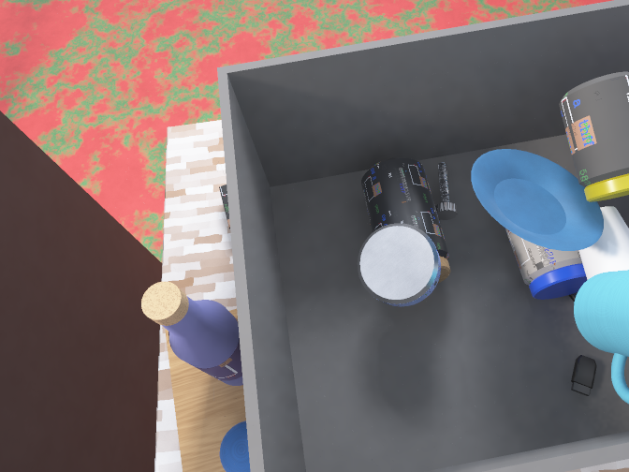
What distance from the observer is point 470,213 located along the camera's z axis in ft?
2.06

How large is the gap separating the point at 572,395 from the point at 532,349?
0.205 feet

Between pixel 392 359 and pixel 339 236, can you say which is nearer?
pixel 392 359

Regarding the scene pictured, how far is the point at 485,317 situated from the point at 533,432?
13.3 cm

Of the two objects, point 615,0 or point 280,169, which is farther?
point 280,169

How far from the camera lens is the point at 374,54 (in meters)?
0.48

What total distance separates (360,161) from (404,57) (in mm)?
181

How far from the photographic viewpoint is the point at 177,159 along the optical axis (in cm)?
71.7

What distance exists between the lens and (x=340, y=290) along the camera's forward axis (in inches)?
23.70

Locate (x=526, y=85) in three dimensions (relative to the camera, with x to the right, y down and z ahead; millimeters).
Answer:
(250, -177, 557)

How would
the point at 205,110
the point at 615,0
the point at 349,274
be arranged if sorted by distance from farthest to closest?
the point at 205,110, the point at 349,274, the point at 615,0

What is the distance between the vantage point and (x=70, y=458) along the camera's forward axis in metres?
0.75

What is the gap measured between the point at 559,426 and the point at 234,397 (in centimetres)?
36.0

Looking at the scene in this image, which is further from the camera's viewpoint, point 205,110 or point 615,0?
point 205,110

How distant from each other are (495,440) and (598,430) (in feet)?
0.36

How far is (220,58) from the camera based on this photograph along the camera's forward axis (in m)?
1.76

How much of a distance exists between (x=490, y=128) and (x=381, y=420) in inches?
15.36

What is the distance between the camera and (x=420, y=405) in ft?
1.75

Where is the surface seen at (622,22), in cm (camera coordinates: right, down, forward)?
(32.2, -22.4, 48.7)

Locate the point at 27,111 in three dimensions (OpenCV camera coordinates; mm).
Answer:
(-983, -427, 1742)

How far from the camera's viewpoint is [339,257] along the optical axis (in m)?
0.62

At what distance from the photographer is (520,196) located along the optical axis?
0.49 meters

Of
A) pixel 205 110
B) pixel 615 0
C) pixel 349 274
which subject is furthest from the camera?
pixel 205 110
